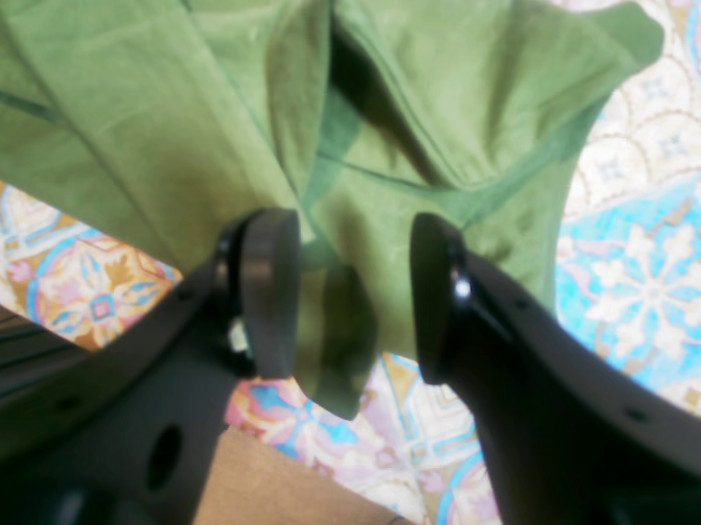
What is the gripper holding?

Nothing appears to be held; the jaws are open over a green cloth and a patterned surface.

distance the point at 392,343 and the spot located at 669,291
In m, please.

0.135 m

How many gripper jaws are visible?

Two gripper jaws are visible.

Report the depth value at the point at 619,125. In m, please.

0.190 m

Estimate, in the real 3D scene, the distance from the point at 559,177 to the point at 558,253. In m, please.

0.036 m

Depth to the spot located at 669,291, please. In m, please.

0.190 m

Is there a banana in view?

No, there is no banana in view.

